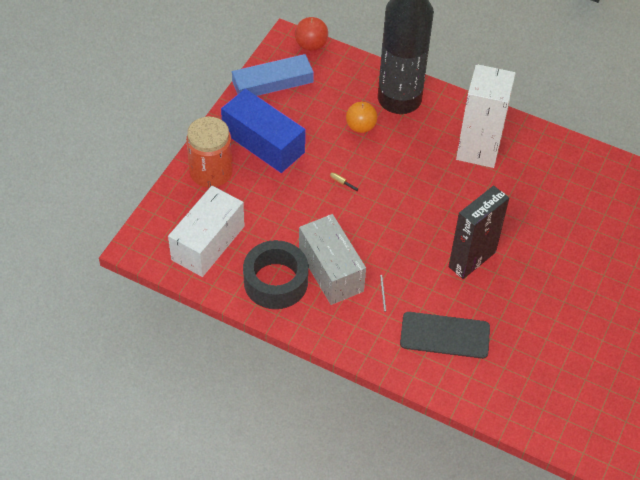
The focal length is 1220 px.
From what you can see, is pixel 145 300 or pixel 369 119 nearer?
pixel 369 119

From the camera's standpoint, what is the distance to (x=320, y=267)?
208.5 centimetres

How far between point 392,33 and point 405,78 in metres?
0.111

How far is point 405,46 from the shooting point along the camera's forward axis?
7.278ft

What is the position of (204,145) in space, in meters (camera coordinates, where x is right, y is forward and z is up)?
(-0.205, 2.161, 0.168)

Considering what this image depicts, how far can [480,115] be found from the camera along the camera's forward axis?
2192mm

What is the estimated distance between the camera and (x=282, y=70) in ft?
7.831

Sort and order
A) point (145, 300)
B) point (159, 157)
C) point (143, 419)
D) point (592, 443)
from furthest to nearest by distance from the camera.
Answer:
point (159, 157) → point (145, 300) → point (143, 419) → point (592, 443)

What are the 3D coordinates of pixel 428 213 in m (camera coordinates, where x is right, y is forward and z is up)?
(0.199, 2.233, 0.049)

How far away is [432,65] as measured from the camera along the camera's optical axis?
3.704 metres

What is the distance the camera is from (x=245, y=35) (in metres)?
3.759

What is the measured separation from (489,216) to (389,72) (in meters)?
0.402

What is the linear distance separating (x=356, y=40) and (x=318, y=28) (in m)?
1.359

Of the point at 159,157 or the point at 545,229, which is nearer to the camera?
the point at 545,229

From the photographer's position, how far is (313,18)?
7.974ft

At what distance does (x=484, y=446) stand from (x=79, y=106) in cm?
154.7

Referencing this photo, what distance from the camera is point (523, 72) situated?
3.695 metres
